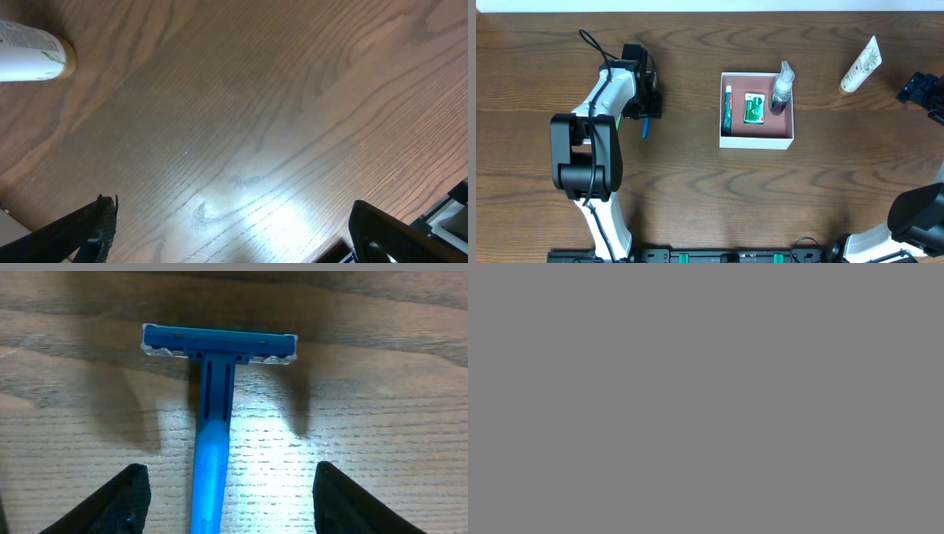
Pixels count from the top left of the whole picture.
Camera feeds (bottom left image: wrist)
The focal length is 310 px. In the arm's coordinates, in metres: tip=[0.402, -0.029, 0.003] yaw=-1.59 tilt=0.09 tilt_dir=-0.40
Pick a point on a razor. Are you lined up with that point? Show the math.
Razor: pixel (219, 370)
Spot straight below the gripper: (220, 478)
Error right in the picture: about 0.000 m
Error up in the picture: about 0.036 m
Picture right, in the arm's axes = (cos(yaw), sin(yaw)) = (cos(-1.59), sin(-1.59)) = (-0.019, -1.000)
Picture up, in the arm's axes = (-sin(yaw), cos(yaw)) = (1.000, -0.019)
Move = error right * picture right + error up * picture up = 0.000 * (-0.019, -1.000) + 0.036 * (1.000, -0.019) = (0.036, -0.001) m
Target = tip + move = (0.402, -0.029) + (0.036, -0.001) = (0.438, -0.030) m
Distance to move = sqrt(0.036^2 + (-0.001)^2) = 0.036 m
Lined up (within 0.02 m)? 0.036 >= 0.02, so no
